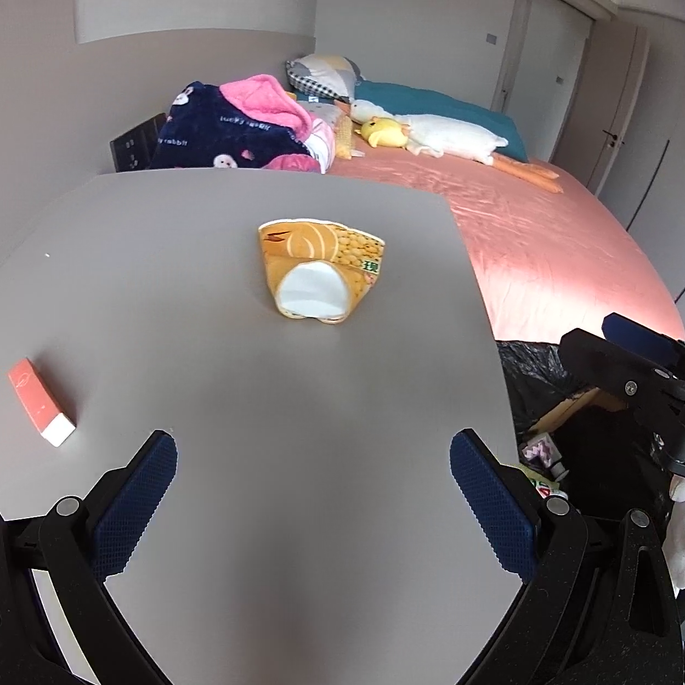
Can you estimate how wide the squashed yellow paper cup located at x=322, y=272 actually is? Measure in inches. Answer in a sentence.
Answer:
The squashed yellow paper cup located at x=322, y=272 is approximately 2.9in in width.
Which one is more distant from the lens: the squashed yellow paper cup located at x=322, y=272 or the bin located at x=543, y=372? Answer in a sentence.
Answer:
Looking at the squashed yellow paper cup located at x=322, y=272 and the bin located at x=543, y=372, the one further back is the bin.
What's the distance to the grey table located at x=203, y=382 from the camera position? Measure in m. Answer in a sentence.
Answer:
From the lens, the grey table located at x=203, y=382 is about 0.188m away.
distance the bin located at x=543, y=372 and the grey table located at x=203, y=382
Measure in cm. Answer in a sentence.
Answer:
From the bin located at x=543, y=372 to the grey table located at x=203, y=382 it is 38.6cm.
